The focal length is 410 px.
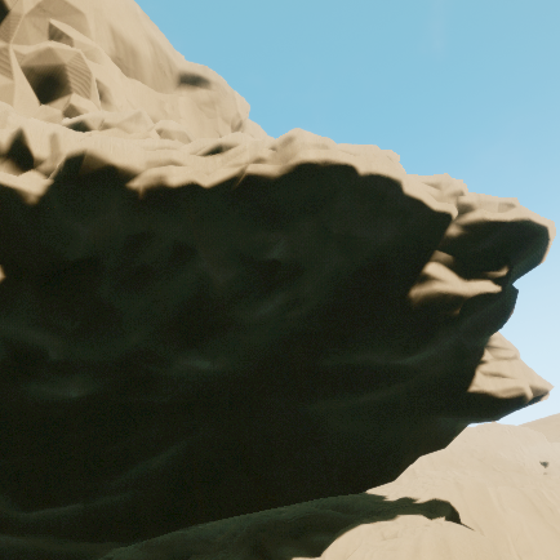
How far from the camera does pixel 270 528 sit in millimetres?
11740

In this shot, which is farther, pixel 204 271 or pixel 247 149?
pixel 204 271

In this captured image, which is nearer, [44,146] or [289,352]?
[44,146]

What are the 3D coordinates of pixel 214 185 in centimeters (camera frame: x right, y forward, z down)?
(-119, 782, -173)

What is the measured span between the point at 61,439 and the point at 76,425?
16.6 inches

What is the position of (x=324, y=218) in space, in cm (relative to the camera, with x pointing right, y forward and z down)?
(95, 874, -126)

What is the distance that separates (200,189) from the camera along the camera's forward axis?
7.76 m

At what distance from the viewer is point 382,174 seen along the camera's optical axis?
8595 mm

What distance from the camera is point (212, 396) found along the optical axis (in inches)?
418

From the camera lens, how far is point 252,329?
10.0 metres

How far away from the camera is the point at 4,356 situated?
812cm

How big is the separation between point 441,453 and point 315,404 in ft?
86.8

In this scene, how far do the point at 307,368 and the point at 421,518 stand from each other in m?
5.48

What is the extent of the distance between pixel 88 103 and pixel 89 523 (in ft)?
61.5

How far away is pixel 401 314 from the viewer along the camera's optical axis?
9865 mm

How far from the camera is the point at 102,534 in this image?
931 centimetres

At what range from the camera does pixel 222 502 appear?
11.0 meters

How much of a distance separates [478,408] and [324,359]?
5.06 meters

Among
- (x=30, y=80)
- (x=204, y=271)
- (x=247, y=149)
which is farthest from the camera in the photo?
(x=30, y=80)

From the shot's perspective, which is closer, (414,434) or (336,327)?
(336,327)

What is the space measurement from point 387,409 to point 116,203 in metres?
8.79

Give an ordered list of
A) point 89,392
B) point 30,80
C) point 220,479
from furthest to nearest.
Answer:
1. point 30,80
2. point 220,479
3. point 89,392

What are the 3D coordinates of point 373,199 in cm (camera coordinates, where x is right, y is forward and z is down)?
(200, 885, -169)
